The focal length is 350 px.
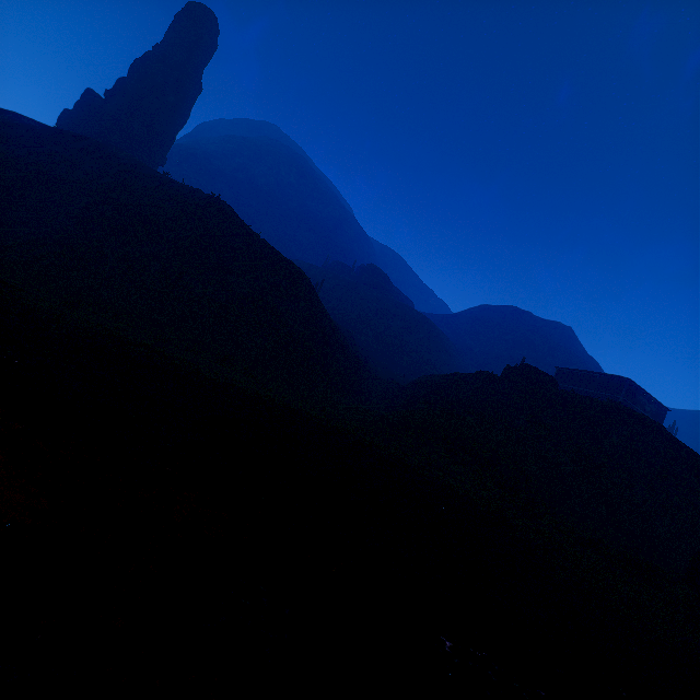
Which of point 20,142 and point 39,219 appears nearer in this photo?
point 39,219

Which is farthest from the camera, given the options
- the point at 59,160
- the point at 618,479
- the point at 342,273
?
the point at 342,273

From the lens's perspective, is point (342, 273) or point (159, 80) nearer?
point (159, 80)

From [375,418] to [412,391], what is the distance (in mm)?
12514

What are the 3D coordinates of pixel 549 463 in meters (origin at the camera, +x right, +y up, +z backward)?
(11.49, -6.51, -20.14)

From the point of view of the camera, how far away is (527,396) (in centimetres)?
2658

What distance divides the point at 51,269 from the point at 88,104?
40974 millimetres

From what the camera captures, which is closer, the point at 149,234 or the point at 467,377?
the point at 149,234

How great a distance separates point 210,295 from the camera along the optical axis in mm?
24469

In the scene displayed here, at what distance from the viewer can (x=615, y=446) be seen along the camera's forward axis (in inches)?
873

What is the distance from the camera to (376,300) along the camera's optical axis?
6406 centimetres

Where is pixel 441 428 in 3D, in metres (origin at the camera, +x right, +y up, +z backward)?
(5.23, -4.48, -20.03)

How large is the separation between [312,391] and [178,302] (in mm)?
10642

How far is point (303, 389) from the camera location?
921 inches

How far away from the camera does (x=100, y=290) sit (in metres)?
20.1

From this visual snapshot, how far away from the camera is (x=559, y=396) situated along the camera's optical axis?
2648cm

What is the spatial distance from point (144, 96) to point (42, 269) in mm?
42449

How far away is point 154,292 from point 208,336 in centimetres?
433

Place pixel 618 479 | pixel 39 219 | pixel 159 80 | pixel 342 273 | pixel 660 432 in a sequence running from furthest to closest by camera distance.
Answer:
pixel 342 273, pixel 159 80, pixel 39 219, pixel 660 432, pixel 618 479

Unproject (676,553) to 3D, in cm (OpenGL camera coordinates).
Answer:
(1621, -1013, -1738)

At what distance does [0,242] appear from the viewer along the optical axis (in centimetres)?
2080

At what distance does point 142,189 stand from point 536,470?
126 feet

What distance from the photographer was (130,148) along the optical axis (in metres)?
47.6
